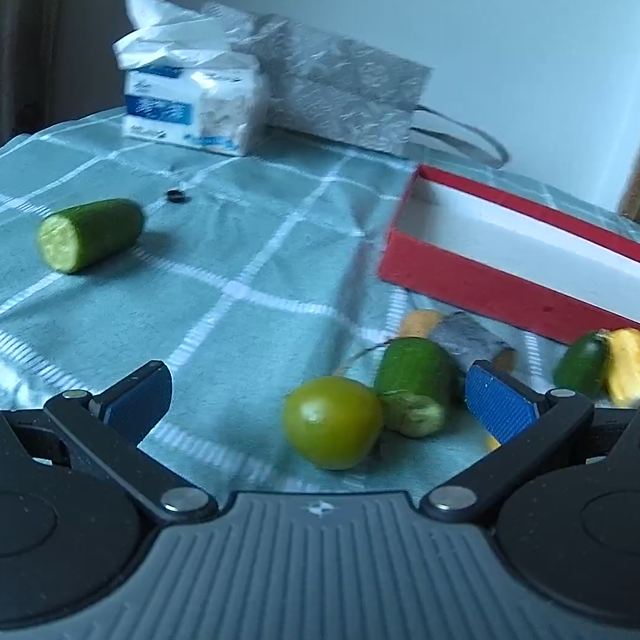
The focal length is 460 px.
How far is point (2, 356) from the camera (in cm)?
16.0
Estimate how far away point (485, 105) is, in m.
0.75
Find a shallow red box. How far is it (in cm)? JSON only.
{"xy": [465, 241], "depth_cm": 36.7}
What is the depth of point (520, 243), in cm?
38.9
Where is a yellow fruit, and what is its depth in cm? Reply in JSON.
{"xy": [631, 378], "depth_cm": 20.0}
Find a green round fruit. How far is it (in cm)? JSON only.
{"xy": [333, 418], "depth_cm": 14.9}
